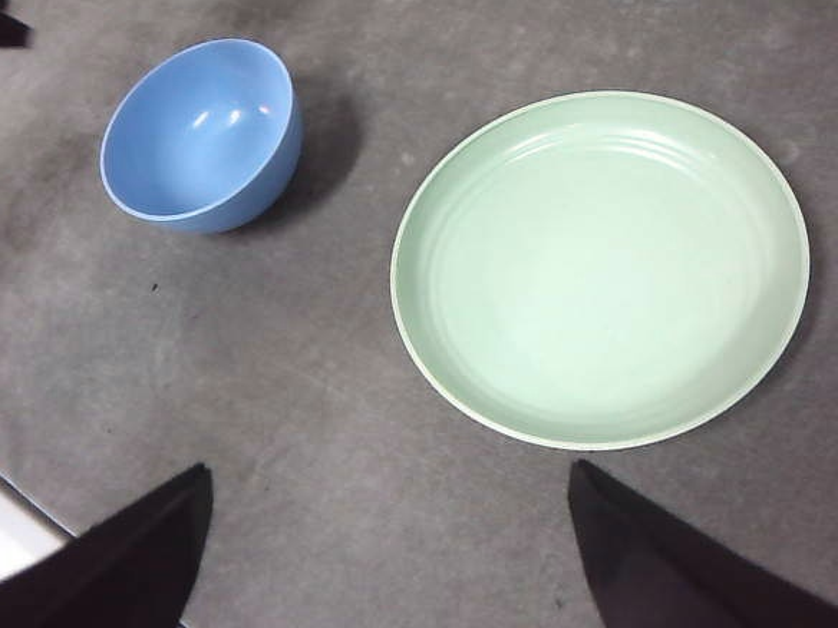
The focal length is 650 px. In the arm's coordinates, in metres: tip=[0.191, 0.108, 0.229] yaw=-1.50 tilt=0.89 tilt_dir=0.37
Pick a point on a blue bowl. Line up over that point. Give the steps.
Blue bowl: pixel (201, 144)
Where the gripper would land: (541, 587)
Offset right in the image ≈ -0.204 m
Offset up in the image ≈ 0.293 m
Image right, in the arm's axes = (cos(yaw), sin(yaw)) = (cos(-1.50), sin(-1.50)) = (0.071, -0.997)
Image up, in the arm's axes = (-sin(yaw), cos(yaw)) = (0.997, 0.071)
Move = offset right · image right + offset up · image up = -0.204 · (0.071, -0.997) + 0.293 · (0.997, 0.071) = (0.278, 0.224) m
Goal = tip + move = (0.191, 0.108) + (0.278, 0.224) = (0.469, 0.332) m
Distance to move = √(0.278² + 0.224²) = 0.357 m
Already lined up (within 0.02 m)? 0.357 ≥ 0.02, so no
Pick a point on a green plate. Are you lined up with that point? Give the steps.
Green plate: pixel (600, 261)
Where the gripper would land: (541, 587)
Offset right in the image ≈ 0.048 m
Offset up in the image ≈ 0.160 m
Image right, in the arm's axes = (cos(yaw), sin(yaw)) = (cos(-1.50), sin(-1.50)) = (0.071, -0.997)
Image up, in the arm's axes = (-sin(yaw), cos(yaw)) = (0.997, 0.071)
Move = offset right · image right + offset up · image up = 0.048 · (0.071, -0.997) + 0.160 · (0.997, 0.071) = (0.163, -0.036) m
Goal = tip + move = (0.191, 0.108) + (0.163, -0.036) = (0.354, 0.072) m
Distance to move = √(0.163² + (-0.036)²) = 0.167 m
Lined up (within 0.02 m)? 0.167 ≥ 0.02, so no
